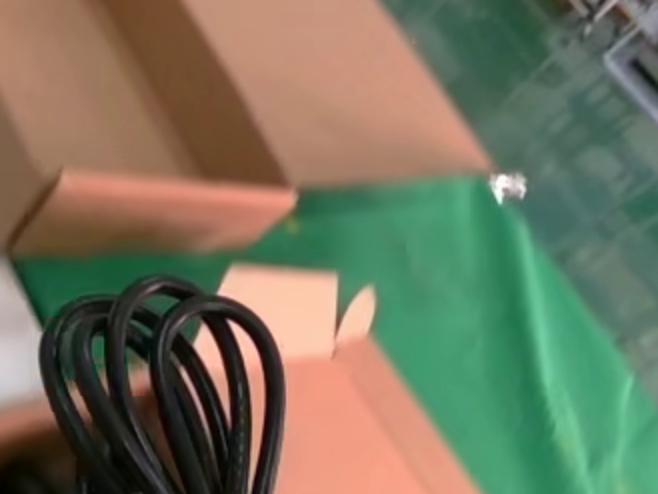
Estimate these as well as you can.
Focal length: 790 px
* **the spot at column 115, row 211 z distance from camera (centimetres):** 36.1
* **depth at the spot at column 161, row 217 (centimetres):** 38.7
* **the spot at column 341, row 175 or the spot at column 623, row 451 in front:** spot at column 341, row 175
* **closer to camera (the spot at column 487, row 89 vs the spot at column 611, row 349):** spot at column 611, row 349
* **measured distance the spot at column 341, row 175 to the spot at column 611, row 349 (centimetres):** 37.9
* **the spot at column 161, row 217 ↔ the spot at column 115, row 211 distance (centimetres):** 3.1
